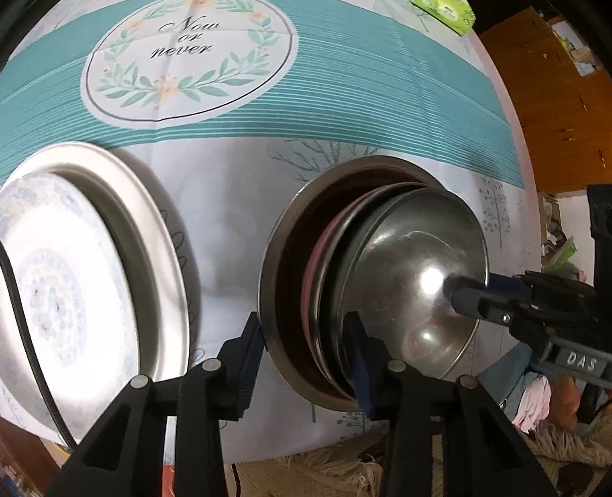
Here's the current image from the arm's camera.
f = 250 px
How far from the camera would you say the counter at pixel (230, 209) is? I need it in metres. 0.149
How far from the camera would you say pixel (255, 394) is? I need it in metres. 0.150
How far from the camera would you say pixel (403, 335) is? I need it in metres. 0.129
